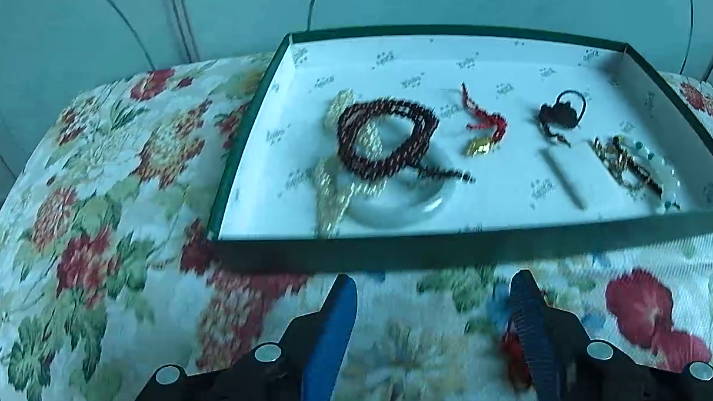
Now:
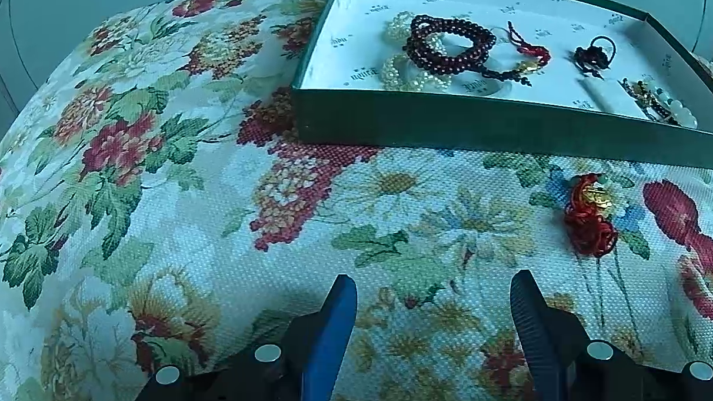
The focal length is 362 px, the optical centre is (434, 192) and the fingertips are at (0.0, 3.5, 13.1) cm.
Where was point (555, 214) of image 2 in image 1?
[493, 342]
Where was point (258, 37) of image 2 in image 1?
[202, 131]
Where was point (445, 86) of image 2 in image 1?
[377, 194]
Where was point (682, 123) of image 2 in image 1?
[663, 186]
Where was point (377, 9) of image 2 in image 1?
[322, 84]
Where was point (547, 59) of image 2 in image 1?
[503, 130]
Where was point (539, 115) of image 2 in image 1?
[475, 237]
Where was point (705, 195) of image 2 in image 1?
[684, 275]
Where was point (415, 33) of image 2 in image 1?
[342, 134]
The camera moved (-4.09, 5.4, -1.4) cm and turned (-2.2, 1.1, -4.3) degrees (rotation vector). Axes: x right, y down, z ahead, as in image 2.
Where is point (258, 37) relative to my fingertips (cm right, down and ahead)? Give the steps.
In image 1: (202, 131)
Lens distortion: too large to triangulate
Depth by eye ~ 24.6 cm
Right of the camera ~ -14.1 cm
Down from the camera ~ -12.4 cm
From the fingertips = (right, down, depth) - fingertips = (-14.1, -12.4, 24.6) - (0.0, 3.5, 13.1) = (-14.1, -15.9, 11.5) cm
If I closed now, would that point be between the fingertips? no
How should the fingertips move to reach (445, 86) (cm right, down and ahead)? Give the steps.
In image 1: (377, 194)
Lens distortion: small
Without the rotation = (377, 194) rotated by (2.2, -1.1, 4.3) degrees = (370, 176)
Shift in y = 176 - 86 = 90 px
Pixels from centre = 176 - 192 = -16 px
Depth = (focal length * move down - pixels from centre * move ahead) / shift = (362 * 5.4 - (-16) * (-1.4)) / 90 = (1954.8 - 22.4) / 90 = 1932.4 / 90 = 21.5 cm
Right of the camera = (x - centre x) * depth / focal length = (445 - 434) * 21.5 / 362 = 0.7 cm
Down from the camera = (y - centre y) * depth / focal length = (86 - 192) * 21.5 / 362 = -6.3 cm
From the fingertips = (right, down, depth) - fingertips = (0.7, -6.3, 21.5) - (0.0, 3.5, 13.1) = (0.7, -9.8, 8.4) cm
If I closed now, would that point be between the fingertips? no
